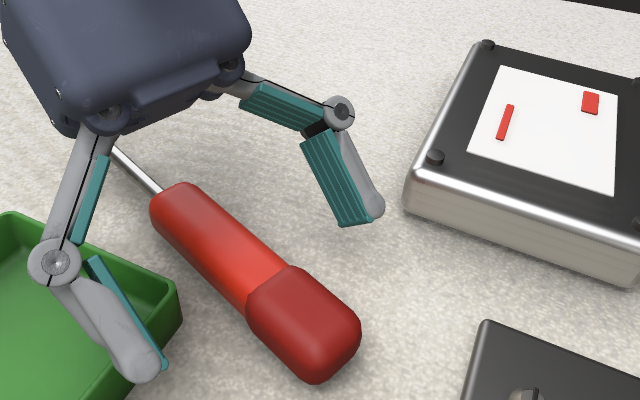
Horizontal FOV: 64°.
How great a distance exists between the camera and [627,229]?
248mm

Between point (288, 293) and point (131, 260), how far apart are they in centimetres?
9.3

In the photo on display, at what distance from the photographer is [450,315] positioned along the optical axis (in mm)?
246

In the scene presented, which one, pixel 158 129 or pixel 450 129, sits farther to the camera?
pixel 158 129

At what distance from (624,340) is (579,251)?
0.150ft

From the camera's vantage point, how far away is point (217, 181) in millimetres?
304

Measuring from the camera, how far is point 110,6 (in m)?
0.16

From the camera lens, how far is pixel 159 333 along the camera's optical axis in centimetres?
21.6

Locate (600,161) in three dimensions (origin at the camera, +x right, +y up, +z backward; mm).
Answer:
(156, 21, -283)

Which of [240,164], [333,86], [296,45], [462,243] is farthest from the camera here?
[296,45]

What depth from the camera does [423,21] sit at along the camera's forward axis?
48.3 cm

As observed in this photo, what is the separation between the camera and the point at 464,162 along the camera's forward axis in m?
0.28

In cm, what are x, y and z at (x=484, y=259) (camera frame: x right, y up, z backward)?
(8.9, -3.2, -27.3)

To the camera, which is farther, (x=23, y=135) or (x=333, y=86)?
(x=333, y=86)

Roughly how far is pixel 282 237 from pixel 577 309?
0.15m

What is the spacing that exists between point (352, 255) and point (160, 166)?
0.432 ft

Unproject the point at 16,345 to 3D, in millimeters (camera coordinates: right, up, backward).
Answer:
(-132, -63, -220)

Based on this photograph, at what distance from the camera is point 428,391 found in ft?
0.71

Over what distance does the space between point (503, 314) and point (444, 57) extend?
0.26 metres

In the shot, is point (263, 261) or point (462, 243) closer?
point (263, 261)

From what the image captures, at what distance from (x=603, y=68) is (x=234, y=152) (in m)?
0.33

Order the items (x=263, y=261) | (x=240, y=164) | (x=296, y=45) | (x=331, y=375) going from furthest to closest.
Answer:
1. (x=296, y=45)
2. (x=240, y=164)
3. (x=263, y=261)
4. (x=331, y=375)

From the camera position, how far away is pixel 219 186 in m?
0.30
